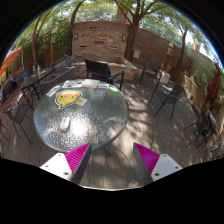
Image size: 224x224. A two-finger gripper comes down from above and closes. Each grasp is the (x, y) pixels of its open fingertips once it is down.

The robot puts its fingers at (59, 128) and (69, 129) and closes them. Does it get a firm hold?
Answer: Yes

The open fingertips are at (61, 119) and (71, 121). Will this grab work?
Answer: Yes

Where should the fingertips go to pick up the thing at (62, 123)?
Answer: [[59, 123], [71, 123]]

